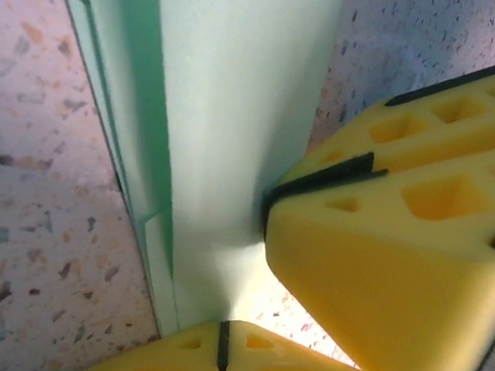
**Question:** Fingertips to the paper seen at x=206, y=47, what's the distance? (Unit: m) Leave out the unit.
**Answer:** 0.067

